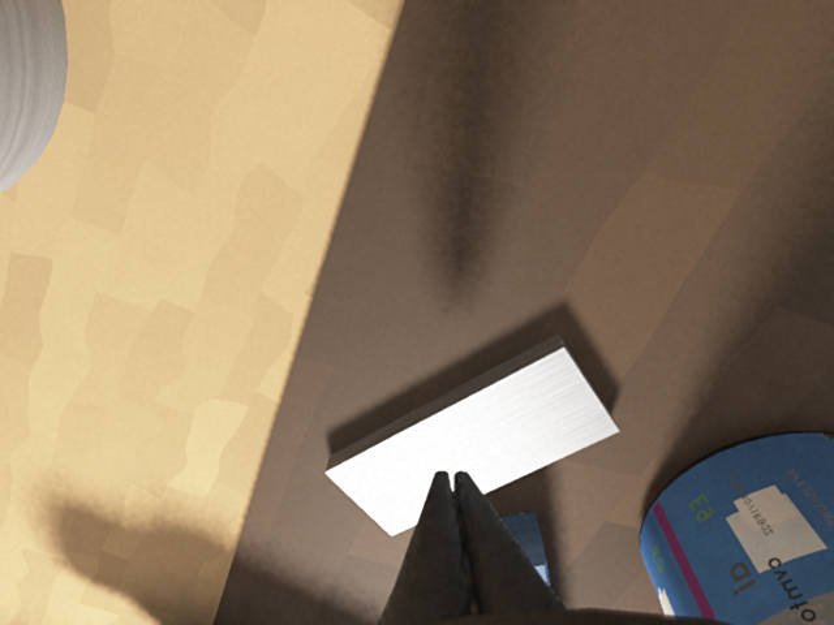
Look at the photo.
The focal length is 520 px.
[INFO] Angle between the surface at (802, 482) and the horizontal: 90 deg
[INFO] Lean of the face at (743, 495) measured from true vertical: 0 deg
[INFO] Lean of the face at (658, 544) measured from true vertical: 0 deg
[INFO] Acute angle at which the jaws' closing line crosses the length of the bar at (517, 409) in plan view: 36 deg
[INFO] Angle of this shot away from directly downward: 29 deg
